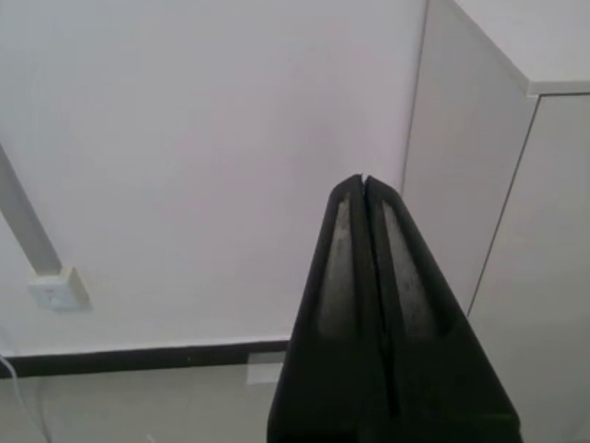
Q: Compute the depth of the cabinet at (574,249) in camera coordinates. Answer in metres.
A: It's roughly 0.391m from the lens.
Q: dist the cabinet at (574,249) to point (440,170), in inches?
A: It's about 6.4in.
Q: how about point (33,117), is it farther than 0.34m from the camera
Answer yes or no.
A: yes
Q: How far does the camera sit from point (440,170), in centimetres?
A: Maybe 50.7cm.
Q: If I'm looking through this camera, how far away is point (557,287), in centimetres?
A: Its depth is about 42.5cm.
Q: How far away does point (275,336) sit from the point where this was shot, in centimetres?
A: 94.0cm, roughly.
